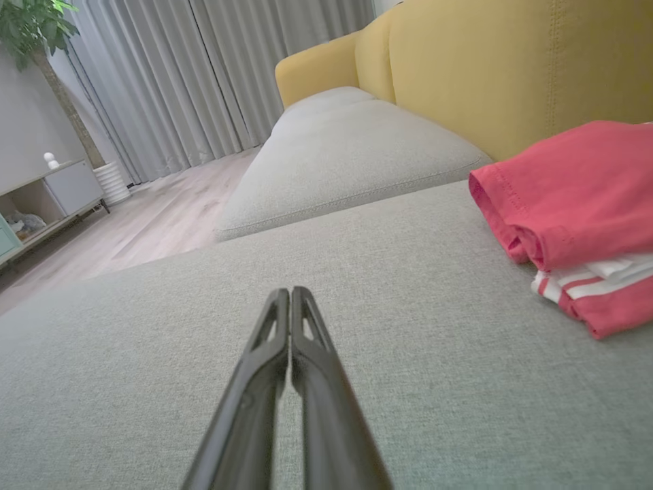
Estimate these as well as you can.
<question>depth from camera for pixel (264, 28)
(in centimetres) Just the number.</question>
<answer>323.4</answer>
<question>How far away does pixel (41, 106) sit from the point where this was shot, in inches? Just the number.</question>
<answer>105.6</answer>
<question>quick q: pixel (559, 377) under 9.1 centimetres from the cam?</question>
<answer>No.</answer>
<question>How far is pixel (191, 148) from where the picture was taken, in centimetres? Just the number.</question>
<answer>367.2</answer>
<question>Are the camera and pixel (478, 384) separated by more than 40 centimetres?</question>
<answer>No.</answer>
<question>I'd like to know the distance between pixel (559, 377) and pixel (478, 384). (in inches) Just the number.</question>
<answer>1.5</answer>
